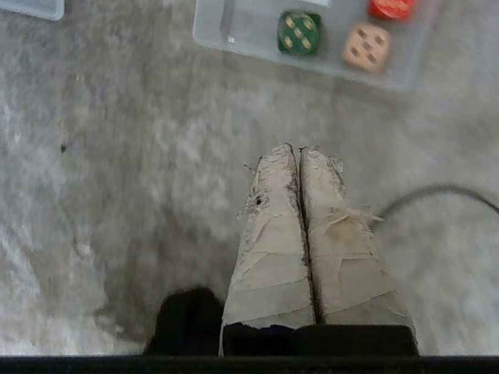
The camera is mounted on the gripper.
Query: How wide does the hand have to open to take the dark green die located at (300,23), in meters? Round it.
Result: Around 0.05 meters across.
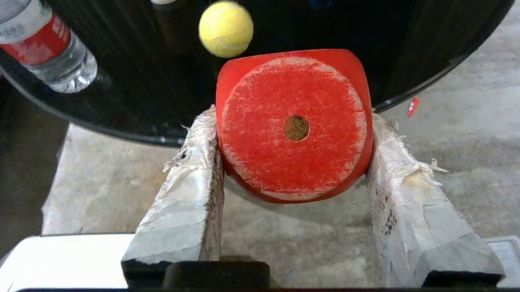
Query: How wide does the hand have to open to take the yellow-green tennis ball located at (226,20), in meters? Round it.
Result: Around 0.06 meters across.
